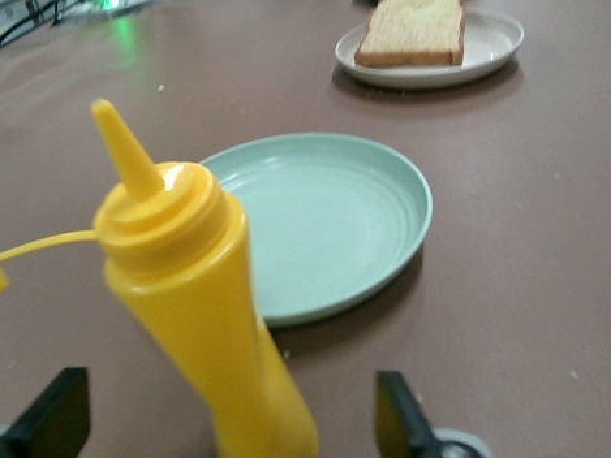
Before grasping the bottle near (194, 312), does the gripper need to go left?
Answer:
yep
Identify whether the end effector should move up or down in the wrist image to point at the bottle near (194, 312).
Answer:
The gripper should go up.
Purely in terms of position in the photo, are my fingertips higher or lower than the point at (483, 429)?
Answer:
The fingertips are higher in the photo.
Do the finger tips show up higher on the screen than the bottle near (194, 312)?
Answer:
Nope.
